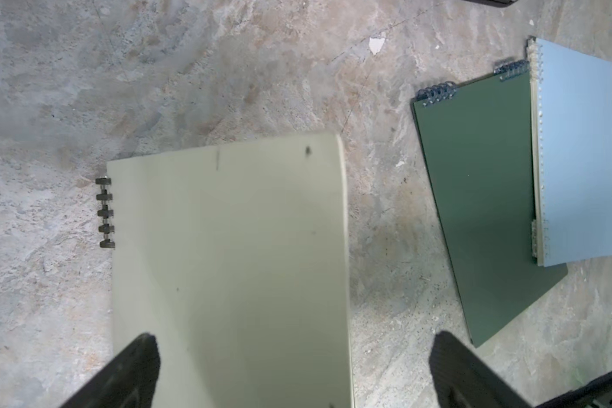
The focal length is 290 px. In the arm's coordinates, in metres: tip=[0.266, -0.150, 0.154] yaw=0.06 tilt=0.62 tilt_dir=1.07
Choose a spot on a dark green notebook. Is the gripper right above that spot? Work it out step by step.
Dark green notebook: at (474, 127)
Going straight down, the gripper lands at: (228, 253)
Error right in the image ≈ 0.271 m
Error up in the image ≈ 0.112 m
Image right, in the arm's axes = (cos(yaw), sin(yaw)) = (cos(0.06), sin(0.06)) = (0.998, 0.060)
Image up, in the arm's axes = (-sin(yaw), cos(yaw)) = (-0.060, 0.998)
Move = error right × image right + error up × image up = 0.271 × (0.998, 0.060) + 0.112 × (-0.060, 0.998) = (0.264, 0.128) m
Target = tip + move = (0.266, -0.150) + (0.264, 0.128) = (0.530, -0.022) m
Length of the move = √(0.264² + 0.128²) = 0.293 m
Lined up (within 0.02 m)? 0.293 ≥ 0.02, so no
